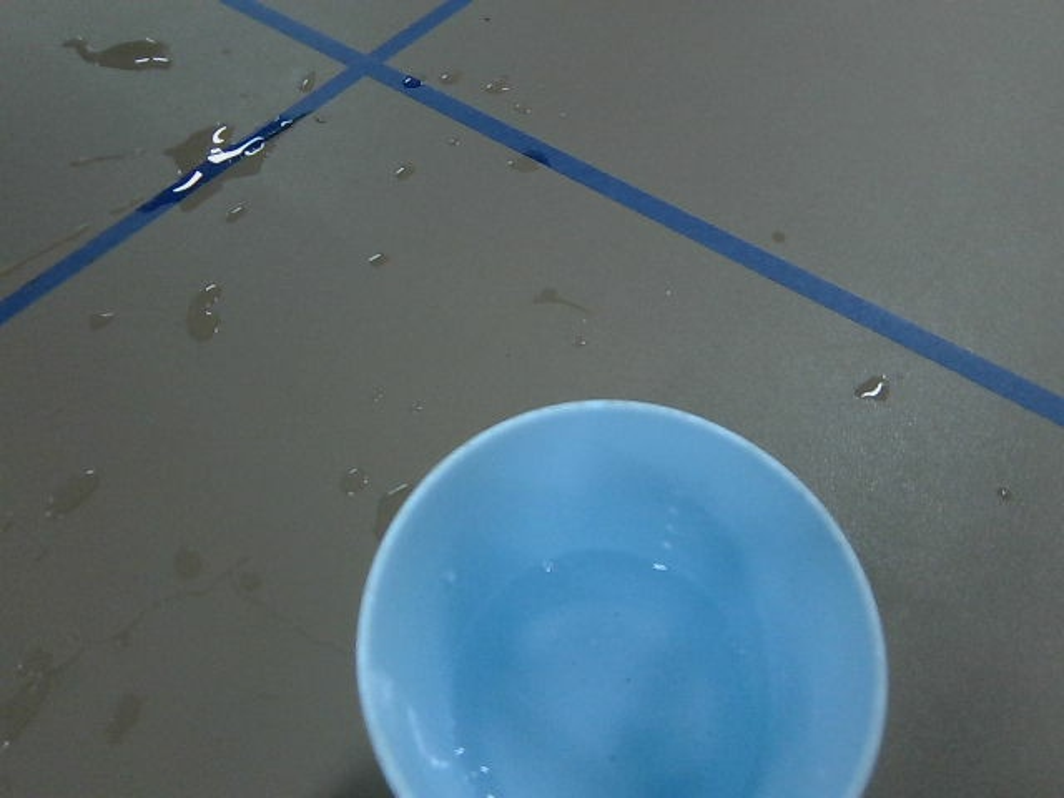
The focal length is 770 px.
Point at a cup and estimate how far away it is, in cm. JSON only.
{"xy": [617, 615], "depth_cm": 18.3}
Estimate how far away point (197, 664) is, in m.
0.196
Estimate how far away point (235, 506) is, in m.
0.220
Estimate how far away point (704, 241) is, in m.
0.268
